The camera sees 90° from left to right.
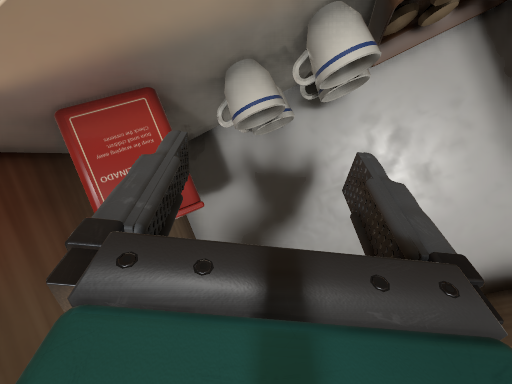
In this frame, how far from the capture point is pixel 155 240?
66mm

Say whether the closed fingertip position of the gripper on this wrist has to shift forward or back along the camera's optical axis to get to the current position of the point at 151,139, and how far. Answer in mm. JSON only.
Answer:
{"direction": "forward", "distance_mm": 87}

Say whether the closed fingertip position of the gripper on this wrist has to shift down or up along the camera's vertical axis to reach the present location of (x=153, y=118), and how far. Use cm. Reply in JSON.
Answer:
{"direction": "up", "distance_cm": 5.2}

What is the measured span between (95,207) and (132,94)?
0.353 feet

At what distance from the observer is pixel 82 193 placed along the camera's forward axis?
0.32m

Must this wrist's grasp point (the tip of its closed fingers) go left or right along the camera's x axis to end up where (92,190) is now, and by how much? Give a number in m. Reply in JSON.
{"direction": "left", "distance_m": 0.150}

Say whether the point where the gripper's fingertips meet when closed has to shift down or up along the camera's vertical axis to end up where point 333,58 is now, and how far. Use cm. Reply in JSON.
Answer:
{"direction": "up", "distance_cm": 10.0}

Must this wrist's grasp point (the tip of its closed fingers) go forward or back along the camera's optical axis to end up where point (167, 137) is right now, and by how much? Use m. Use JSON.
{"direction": "back", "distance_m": 0.020}

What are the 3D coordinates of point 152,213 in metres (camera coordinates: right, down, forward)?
(-0.036, 0.008, 0.091)

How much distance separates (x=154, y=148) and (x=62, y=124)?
0.08 meters

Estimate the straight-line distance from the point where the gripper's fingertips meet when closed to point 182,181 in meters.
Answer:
0.05

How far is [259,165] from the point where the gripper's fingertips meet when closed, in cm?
29.7

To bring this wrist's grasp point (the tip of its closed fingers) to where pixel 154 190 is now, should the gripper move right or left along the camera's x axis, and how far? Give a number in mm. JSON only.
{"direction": "left", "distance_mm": 47}

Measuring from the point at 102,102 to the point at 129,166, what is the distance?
0.204 feet

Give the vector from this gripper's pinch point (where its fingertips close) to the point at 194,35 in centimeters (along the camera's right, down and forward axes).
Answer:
(-5.6, -10.5, 4.9)

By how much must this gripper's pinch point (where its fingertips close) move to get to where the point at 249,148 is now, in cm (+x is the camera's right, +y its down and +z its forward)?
(-2.0, -5.9, 29.7)

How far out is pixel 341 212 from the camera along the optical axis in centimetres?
42.0

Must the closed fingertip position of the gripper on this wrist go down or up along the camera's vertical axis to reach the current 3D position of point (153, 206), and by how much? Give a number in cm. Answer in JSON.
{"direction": "down", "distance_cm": 2.2}

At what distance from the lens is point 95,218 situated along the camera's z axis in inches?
3.17

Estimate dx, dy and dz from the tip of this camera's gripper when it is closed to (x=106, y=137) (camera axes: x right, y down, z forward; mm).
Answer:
(-141, -31, 77)
